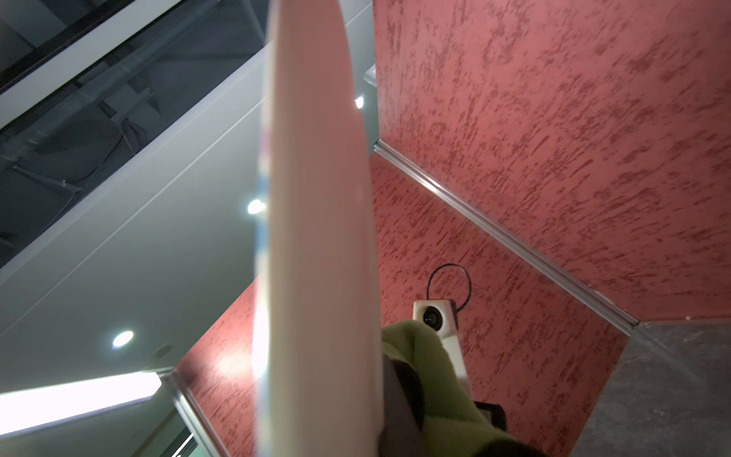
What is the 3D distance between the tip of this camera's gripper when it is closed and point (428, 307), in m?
0.162

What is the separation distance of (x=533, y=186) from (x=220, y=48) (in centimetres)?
203.9

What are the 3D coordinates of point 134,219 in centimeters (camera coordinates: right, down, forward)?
(-139.2, -2.0, 157.5)

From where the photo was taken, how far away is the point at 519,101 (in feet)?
1.675

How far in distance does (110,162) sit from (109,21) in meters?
0.833

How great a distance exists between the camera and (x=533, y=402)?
69.9 cm

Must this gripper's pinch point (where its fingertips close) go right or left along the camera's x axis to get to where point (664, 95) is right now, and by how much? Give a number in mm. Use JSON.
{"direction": "right", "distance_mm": 423}

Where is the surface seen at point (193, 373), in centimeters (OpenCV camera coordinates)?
(-53.3, 44.3, 81.3)

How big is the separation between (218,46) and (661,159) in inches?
86.48

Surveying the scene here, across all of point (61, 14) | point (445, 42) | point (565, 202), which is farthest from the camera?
point (61, 14)

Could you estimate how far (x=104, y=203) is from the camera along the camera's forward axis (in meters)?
1.412

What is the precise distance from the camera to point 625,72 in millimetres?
370

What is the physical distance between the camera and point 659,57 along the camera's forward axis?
1.106 ft

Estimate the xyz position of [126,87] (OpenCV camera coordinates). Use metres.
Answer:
(-1.344, -0.729, 1.467)

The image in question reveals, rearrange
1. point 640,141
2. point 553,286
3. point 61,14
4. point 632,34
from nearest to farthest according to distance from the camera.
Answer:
point 632,34 → point 640,141 → point 553,286 → point 61,14

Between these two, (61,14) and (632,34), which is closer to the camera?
(632,34)

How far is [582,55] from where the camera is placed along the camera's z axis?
391 mm

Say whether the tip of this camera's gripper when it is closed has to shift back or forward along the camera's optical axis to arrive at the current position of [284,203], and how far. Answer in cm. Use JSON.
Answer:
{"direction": "back", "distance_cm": 4.2}

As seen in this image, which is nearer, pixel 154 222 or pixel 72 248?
pixel 72 248

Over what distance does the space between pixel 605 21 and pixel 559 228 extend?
1.550 ft

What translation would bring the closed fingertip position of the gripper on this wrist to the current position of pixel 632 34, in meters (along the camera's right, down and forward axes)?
(0.356, -0.284, 0.245)

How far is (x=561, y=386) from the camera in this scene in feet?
2.313

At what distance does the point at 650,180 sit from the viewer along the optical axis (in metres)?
0.449

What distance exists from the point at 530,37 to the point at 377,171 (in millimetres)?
631

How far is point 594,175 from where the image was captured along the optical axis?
51.2cm

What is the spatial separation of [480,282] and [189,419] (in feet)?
3.142

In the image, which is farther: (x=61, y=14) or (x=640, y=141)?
(x=61, y=14)
